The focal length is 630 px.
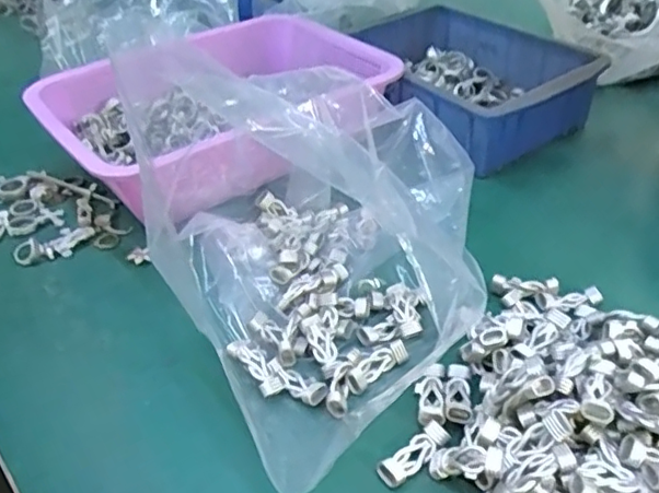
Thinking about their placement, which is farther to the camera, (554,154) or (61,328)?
(554,154)

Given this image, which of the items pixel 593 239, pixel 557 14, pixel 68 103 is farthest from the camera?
pixel 557 14

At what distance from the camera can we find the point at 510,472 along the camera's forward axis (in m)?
0.321

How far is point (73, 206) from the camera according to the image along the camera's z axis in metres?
0.557

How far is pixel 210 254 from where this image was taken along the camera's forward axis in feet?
1.536

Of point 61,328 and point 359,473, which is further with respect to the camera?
point 61,328

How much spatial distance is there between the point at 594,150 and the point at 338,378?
36.7cm

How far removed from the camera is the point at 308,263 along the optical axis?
0.465 metres

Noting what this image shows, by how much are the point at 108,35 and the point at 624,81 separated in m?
0.635

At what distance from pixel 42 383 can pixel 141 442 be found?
0.087 m

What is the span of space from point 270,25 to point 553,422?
0.518 meters

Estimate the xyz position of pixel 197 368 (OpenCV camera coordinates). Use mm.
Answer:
(-85, 79, 414)

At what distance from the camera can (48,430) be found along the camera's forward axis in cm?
38.0

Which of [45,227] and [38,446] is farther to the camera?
[45,227]

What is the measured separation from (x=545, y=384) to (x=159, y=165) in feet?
0.996

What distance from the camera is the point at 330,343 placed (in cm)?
41.2

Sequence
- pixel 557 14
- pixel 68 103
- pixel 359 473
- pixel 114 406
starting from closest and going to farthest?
pixel 359 473
pixel 114 406
pixel 68 103
pixel 557 14

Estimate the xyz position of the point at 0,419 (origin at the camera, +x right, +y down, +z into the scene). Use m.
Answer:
(-0.197, 0.104, 0.387)

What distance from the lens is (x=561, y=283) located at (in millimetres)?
453

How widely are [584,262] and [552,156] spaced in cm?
15.5

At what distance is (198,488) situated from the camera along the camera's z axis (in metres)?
0.346

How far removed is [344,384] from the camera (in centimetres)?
39.5

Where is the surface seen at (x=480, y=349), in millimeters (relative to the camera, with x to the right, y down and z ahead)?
(92, 63, 387)
